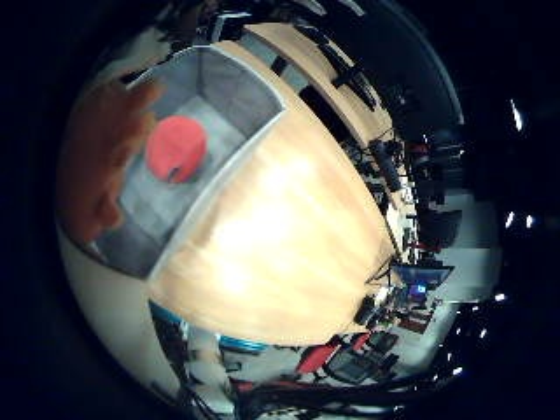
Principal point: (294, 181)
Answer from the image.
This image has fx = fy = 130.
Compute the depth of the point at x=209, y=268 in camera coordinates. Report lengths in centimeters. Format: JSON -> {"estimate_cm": 23.8}
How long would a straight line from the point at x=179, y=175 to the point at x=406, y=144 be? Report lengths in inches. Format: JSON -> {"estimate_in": 64.8}
